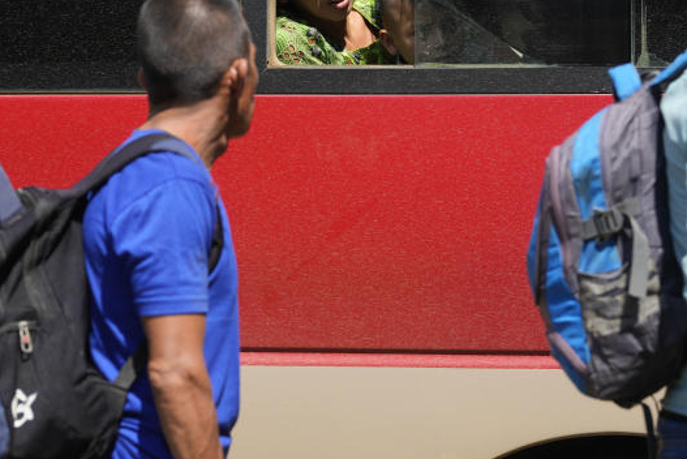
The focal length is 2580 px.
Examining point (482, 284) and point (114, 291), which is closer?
point (114, 291)

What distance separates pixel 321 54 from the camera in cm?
695

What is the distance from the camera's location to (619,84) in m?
4.31

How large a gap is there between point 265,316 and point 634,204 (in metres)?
2.40

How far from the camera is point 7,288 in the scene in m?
4.17

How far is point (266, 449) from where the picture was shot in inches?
249

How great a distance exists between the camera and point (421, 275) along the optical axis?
619cm

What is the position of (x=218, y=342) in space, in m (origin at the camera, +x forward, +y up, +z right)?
(4.35, -0.19, -0.21)

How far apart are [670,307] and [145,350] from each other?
33.9 inches

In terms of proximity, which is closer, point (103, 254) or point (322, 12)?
point (103, 254)

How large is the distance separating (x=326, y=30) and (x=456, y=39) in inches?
47.3

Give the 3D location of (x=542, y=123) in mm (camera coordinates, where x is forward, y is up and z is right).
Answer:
(6137, 253, 475)

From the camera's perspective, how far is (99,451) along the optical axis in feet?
13.6

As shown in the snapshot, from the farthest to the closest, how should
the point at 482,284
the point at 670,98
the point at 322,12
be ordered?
1. the point at 322,12
2. the point at 482,284
3. the point at 670,98

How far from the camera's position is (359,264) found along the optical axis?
6.22 m

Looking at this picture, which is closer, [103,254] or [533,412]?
[103,254]

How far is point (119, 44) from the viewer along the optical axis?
21.0 ft

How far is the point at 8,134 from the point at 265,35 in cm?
69

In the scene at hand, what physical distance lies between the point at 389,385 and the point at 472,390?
20 centimetres

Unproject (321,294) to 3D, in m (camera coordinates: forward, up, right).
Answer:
(6.26, -0.16, -0.05)

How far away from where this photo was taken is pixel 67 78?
6416 millimetres

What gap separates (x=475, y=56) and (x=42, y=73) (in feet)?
3.54

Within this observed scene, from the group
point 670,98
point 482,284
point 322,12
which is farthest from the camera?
point 322,12
